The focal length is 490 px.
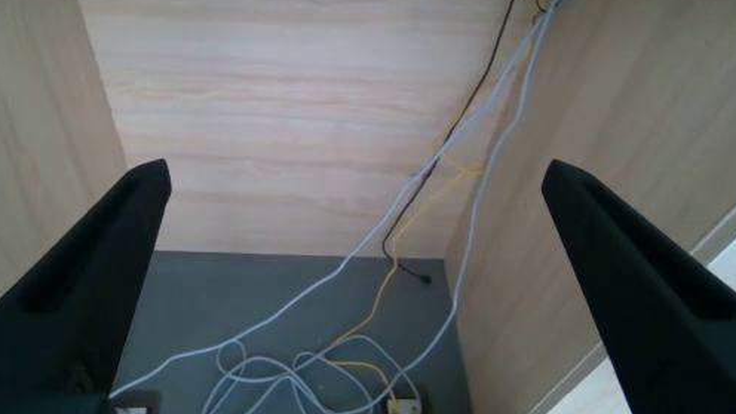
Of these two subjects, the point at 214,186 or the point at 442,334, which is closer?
the point at 214,186

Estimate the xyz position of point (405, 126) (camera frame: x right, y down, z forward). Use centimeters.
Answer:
(7.0, -15.2, 97.7)

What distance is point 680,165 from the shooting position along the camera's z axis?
554 mm

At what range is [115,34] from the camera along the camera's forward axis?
794 mm

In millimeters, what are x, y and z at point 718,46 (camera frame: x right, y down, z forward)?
(332, -153, 513)

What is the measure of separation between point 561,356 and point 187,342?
73.6 cm

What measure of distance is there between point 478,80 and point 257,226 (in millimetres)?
578

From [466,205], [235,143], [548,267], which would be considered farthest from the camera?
[466,205]

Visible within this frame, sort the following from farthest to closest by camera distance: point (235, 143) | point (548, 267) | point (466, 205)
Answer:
1. point (466, 205)
2. point (235, 143)
3. point (548, 267)

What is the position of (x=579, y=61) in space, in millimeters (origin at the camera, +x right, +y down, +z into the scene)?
(292, -203, 732)

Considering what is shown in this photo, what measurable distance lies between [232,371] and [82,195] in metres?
0.479

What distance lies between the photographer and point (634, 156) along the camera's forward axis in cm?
62.0

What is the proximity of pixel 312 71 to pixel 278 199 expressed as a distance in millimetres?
327

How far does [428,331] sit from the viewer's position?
115.6cm

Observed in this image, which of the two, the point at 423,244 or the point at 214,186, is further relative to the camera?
the point at 423,244

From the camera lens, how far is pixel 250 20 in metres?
0.795

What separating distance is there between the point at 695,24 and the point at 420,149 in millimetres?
533

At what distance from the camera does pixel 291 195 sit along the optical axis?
1090 mm

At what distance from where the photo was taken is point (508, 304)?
3.047 feet

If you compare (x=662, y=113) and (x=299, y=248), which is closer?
(x=662, y=113)

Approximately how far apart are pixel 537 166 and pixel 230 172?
58.8cm

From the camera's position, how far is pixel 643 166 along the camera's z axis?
605mm

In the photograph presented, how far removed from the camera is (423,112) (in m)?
0.953
